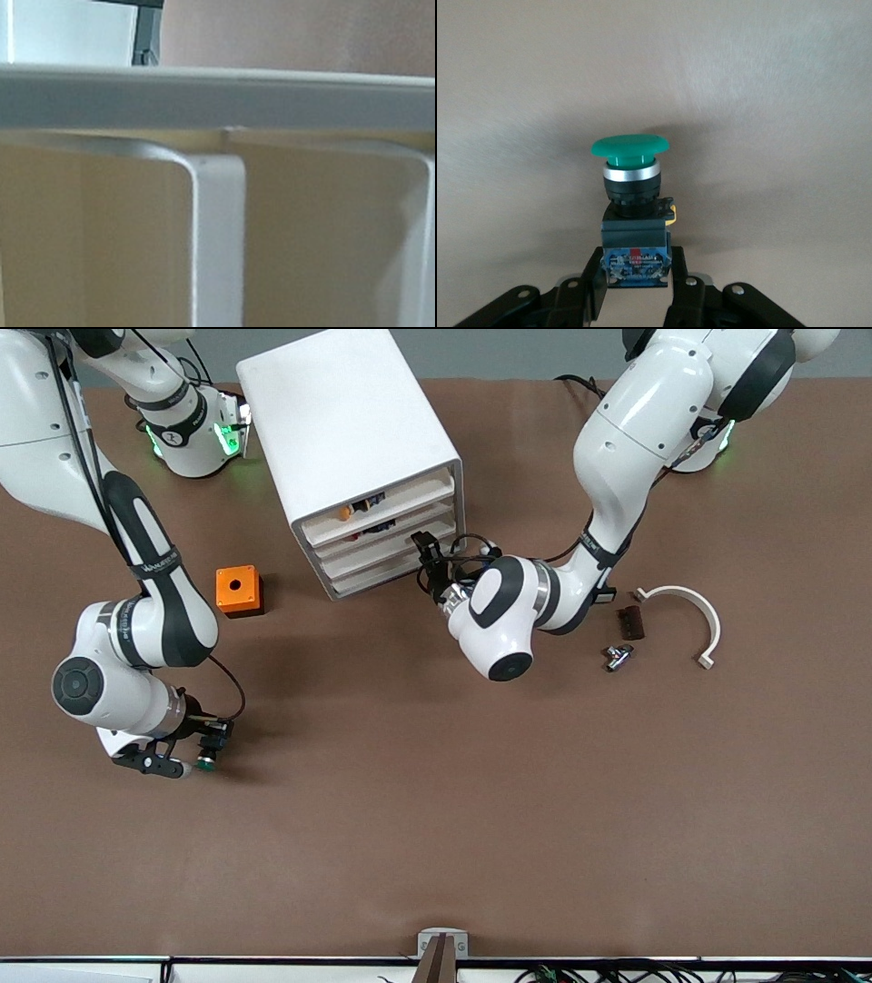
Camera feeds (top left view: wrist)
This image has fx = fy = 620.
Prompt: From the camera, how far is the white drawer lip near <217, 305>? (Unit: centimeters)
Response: 13.9 cm

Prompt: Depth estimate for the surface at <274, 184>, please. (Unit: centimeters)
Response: 24.8 cm

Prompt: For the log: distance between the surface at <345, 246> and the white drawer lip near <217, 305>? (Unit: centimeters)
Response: 8.2 cm

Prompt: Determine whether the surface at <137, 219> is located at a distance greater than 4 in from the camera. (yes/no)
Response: yes

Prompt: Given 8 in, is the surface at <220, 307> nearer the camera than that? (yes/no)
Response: yes

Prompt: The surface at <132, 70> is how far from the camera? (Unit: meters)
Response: 0.132 m

